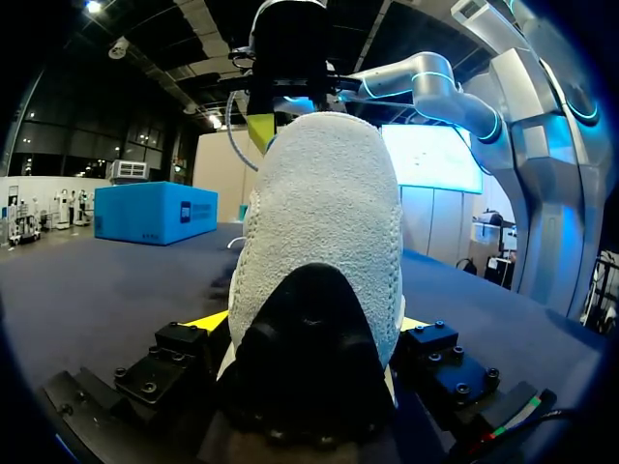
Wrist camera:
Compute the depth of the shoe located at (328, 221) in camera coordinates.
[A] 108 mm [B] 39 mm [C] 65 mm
[C]
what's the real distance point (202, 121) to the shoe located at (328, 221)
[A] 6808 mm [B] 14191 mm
[A]
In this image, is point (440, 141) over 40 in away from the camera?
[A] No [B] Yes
[B]
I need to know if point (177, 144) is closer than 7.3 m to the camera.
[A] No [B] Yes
[B]
